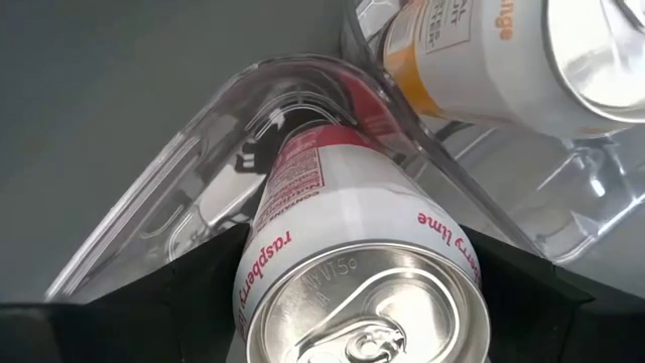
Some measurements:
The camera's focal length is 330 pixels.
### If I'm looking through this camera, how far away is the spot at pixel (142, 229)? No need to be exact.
About 21cm from the camera.

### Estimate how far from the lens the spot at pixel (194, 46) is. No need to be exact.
About 18cm.

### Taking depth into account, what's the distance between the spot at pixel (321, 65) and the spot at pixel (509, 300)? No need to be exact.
Around 14cm.

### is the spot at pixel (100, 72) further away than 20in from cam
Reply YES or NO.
NO

